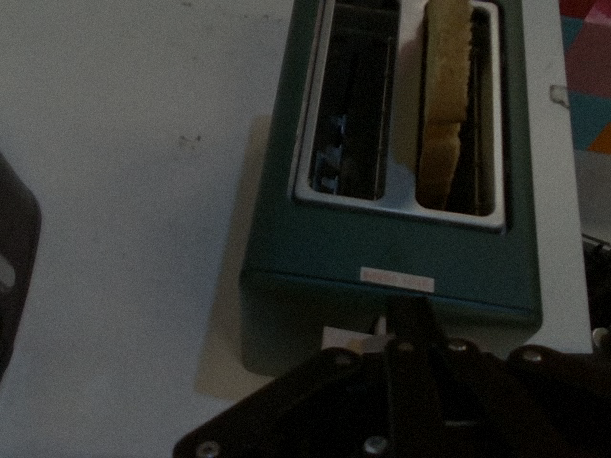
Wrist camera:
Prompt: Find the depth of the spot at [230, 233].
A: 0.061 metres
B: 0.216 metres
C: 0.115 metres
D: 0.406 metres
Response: D

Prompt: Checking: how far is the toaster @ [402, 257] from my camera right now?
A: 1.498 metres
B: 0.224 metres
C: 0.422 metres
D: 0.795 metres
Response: B

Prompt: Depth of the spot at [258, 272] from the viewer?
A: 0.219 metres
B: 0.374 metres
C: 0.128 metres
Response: A

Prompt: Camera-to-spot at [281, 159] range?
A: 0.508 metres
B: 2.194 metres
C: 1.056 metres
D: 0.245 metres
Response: D

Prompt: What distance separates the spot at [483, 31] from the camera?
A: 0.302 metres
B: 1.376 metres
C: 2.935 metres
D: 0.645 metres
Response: A

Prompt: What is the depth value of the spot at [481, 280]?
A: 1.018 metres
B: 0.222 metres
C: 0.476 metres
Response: B

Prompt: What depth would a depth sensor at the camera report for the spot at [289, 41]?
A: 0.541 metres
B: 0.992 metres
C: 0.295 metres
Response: C

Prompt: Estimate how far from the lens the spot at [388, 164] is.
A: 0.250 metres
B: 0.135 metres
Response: A

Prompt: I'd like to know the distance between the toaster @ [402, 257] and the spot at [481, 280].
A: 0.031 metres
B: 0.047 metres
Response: A

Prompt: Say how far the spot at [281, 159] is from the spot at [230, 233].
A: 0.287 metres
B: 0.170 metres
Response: B

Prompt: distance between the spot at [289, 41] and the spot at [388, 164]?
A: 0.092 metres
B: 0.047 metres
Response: A

